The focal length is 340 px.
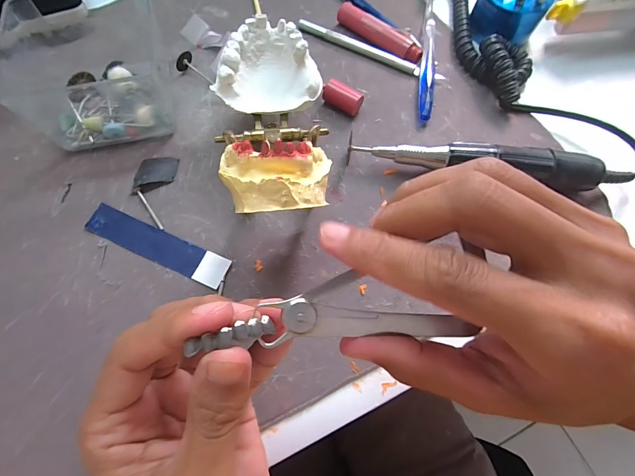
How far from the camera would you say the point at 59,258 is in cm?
21.5

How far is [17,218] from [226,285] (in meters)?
0.154

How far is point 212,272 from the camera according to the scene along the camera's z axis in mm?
215

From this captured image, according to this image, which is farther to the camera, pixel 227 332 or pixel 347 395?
pixel 347 395

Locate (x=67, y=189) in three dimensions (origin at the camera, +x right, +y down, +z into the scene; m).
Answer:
(-0.180, -0.035, 0.233)

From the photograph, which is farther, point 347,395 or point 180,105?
point 180,105

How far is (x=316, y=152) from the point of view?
18.4 cm

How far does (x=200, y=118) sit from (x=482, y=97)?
0.238 meters

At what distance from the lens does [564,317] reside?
0.324ft

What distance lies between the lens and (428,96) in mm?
273

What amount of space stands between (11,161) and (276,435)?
0.269 metres

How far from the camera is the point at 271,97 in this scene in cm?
23.5

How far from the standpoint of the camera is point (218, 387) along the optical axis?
11.6 centimetres

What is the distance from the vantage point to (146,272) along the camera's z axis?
0.215 meters

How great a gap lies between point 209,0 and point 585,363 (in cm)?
38.9

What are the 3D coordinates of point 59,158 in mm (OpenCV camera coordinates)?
(-193, -60, 242)

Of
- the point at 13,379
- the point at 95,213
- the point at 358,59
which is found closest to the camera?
the point at 13,379

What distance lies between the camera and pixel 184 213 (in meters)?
0.232

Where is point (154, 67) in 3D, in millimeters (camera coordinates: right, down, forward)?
(-136, -142, 270)

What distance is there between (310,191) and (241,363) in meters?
0.090

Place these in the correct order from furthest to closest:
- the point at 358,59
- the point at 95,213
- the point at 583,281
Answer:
1. the point at 358,59
2. the point at 95,213
3. the point at 583,281

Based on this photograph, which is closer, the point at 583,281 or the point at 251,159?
the point at 583,281

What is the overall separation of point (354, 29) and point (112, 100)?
0.215 meters
